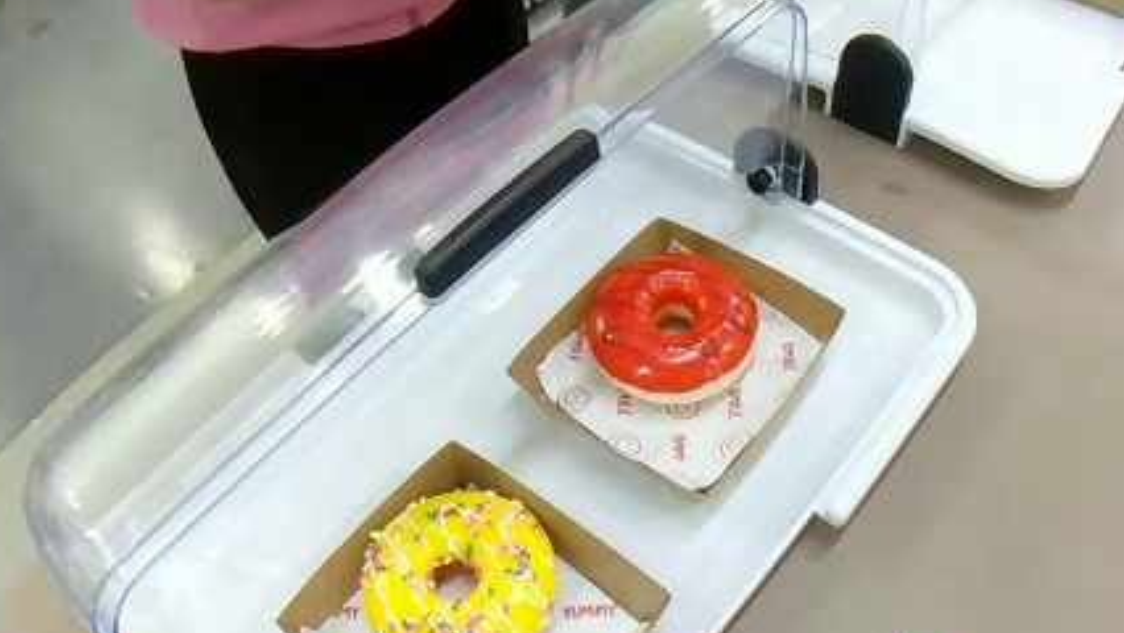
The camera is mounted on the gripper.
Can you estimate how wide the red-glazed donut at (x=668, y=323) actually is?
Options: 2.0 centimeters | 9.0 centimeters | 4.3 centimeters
9.0 centimeters
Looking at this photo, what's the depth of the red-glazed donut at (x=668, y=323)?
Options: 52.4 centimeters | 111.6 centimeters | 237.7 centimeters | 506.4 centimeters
52.4 centimeters
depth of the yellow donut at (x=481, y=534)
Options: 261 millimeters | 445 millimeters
445 millimeters
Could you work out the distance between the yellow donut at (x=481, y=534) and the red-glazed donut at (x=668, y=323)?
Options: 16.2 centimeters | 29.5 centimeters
16.2 centimeters
